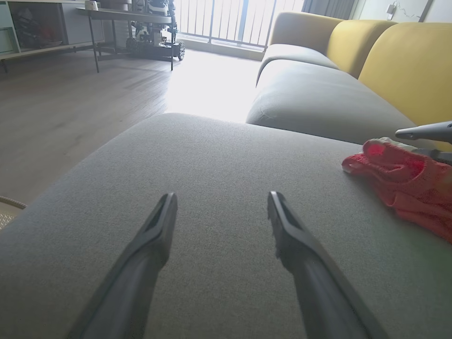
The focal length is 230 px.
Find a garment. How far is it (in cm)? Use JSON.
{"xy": [427, 197], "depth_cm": 28.4}
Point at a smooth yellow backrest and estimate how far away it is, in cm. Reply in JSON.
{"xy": [427, 66], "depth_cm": 77.2}
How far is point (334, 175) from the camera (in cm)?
36.4
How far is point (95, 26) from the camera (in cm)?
209.4
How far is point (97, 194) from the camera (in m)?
0.30
